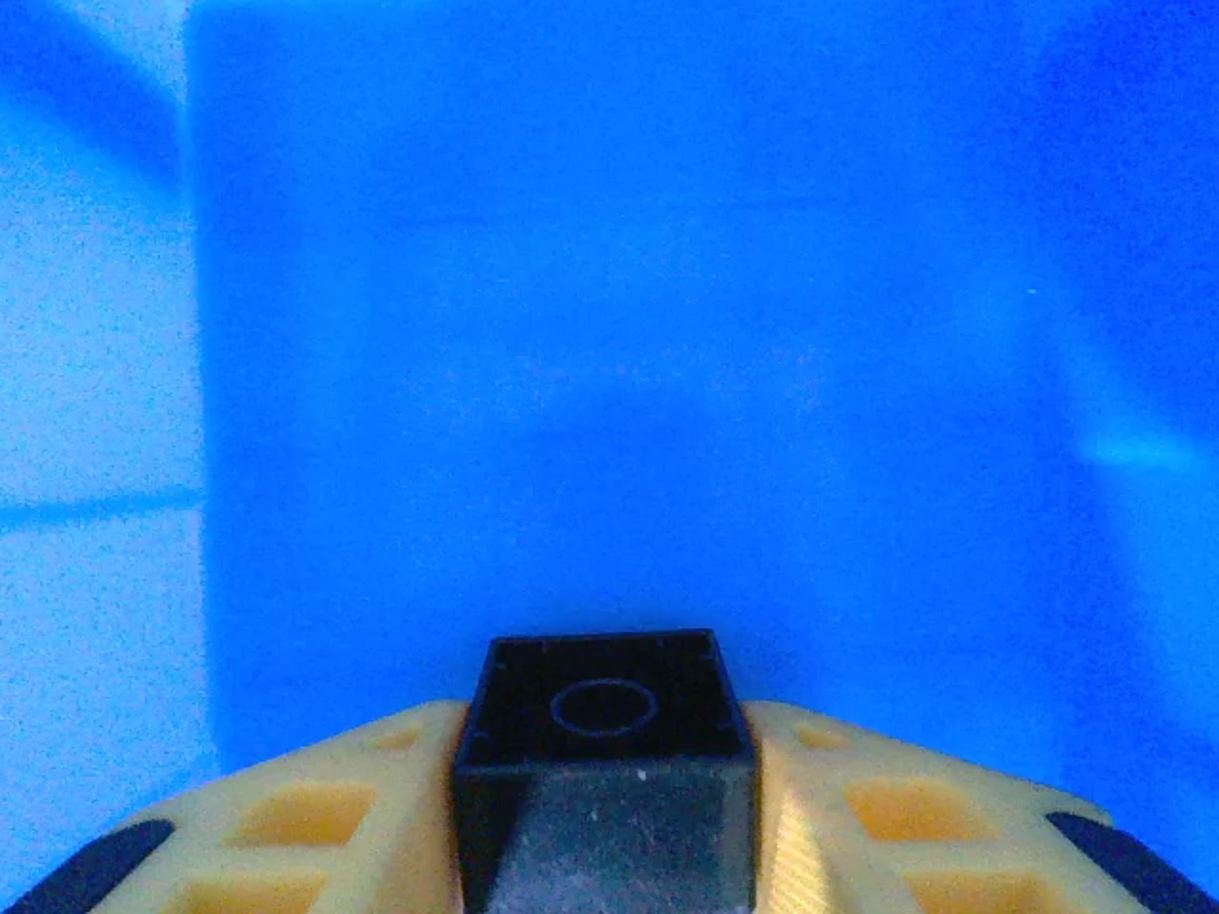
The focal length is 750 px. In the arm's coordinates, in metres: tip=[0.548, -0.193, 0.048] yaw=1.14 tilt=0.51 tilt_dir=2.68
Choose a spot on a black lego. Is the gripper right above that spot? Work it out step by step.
Black lego: at (606, 715)
Where the gripper would land: (604, 742)
Offset right in the image ≈ 0.000 m
Offset up in the image ≈ 0.003 m
Image right, in the arm's axes = (cos(yaw), sin(yaw)) = (cos(1.14), sin(1.14)) = (0.418, 0.909)
Image up, in the arm's axes = (-sin(yaw), cos(yaw)) = (-0.909, 0.418)
Move = offset right · image right + offset up · image up = 0.000 · (0.418, 0.909) + 0.003 · (-0.909, 0.418) = (-0.003, 0.001) m
Target = tip + move = (0.548, -0.193) + (-0.003, 0.001) = (0.545, -0.192) m
Distance to move = √((-0.003)² + 0.001²) = 0.003 m
Lined up (within 0.02 m)? 0.003 < 0.02, so yes
